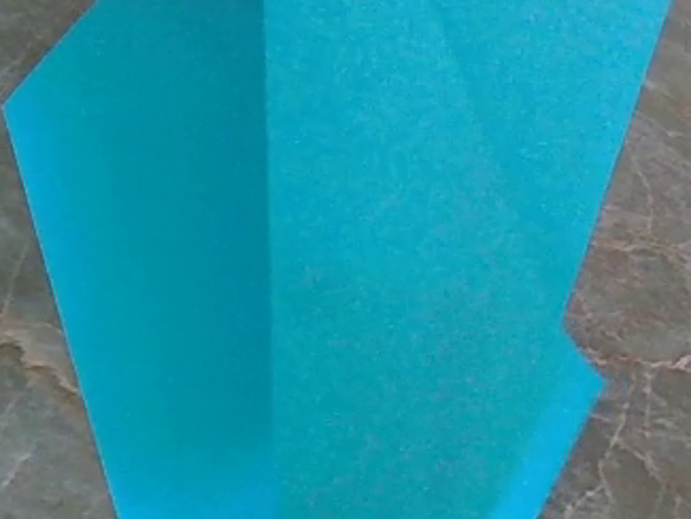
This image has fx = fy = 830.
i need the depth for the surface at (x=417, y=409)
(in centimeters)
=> 9.7 cm
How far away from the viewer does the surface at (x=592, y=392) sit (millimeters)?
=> 128 mm
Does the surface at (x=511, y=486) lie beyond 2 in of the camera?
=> yes
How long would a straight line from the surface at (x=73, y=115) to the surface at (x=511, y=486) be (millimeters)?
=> 89 mm
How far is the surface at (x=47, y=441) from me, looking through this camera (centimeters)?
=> 11.1 cm
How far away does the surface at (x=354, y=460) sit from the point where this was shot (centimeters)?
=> 8.7 cm
